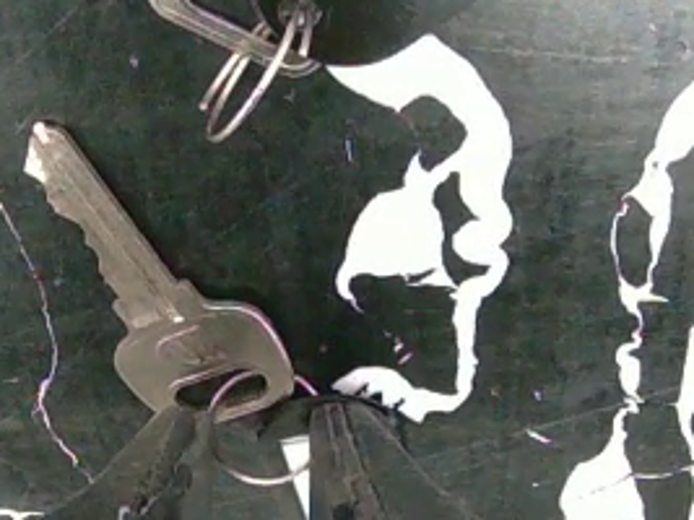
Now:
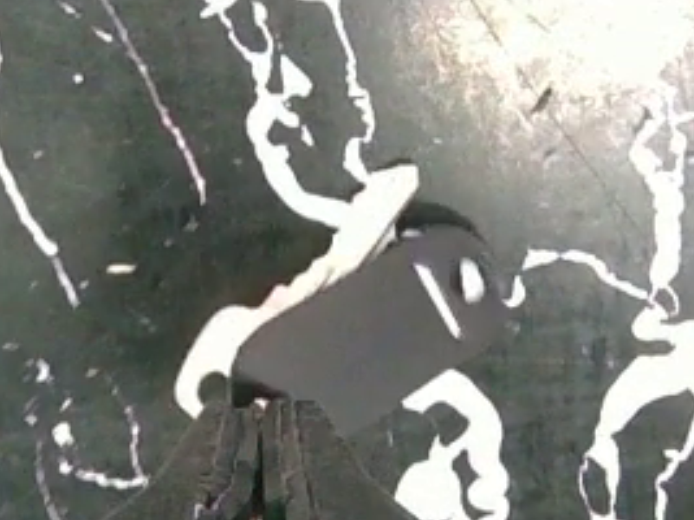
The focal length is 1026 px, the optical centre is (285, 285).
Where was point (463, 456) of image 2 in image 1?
[452, 184]
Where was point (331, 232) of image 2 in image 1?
out of view
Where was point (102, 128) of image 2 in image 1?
out of view
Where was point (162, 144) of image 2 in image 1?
out of view
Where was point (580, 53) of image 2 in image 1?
out of view
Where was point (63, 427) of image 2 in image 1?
out of view
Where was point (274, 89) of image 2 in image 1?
out of view
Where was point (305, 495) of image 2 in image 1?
on the gripper
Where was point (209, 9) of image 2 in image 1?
out of view
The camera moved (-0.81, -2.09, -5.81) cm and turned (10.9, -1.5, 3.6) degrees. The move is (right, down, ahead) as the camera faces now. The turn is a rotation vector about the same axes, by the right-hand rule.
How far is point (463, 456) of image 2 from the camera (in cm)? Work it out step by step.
Same point in image 1: (452, 184)
Lens distortion: small
Without the rotation = (452, 184) rotated by (-10.9, 1.5, -3.6) degrees = (479, 368)
Parallax in y = 368 - 456 = -88 px
Pixels from centre = 368 - 285 = 83 px
Depth = (focal length · move down - pixels from centre · move ahead) / parallax = (1026 · (-2.09) - 83 · (-5.81)) / (-88) = (-2144.34 - (-482.23)) / (-88) = -1662.11 / (-88) = 18.9 cm
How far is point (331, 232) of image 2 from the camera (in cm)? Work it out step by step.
Same point in image 1: out of view, so can't triangulate
Depth ≈ 16.9 cm
